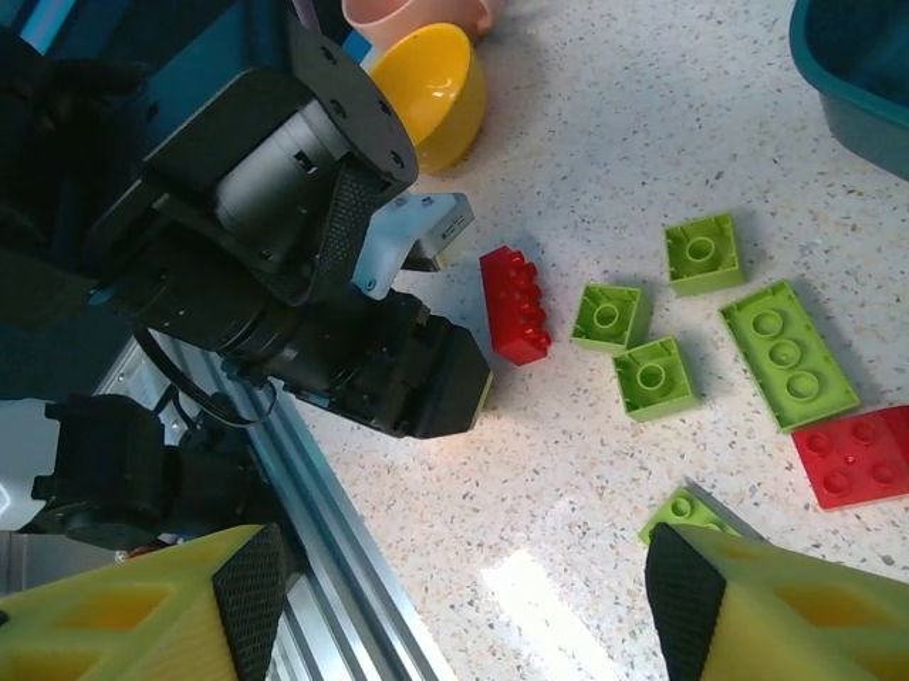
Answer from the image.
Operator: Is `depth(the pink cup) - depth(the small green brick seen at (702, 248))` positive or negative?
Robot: positive
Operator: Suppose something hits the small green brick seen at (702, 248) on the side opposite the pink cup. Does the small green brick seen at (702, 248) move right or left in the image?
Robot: left
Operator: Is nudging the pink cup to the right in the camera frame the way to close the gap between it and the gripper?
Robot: yes
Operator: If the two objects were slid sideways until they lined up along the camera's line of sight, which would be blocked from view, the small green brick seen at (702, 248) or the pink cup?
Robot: the pink cup
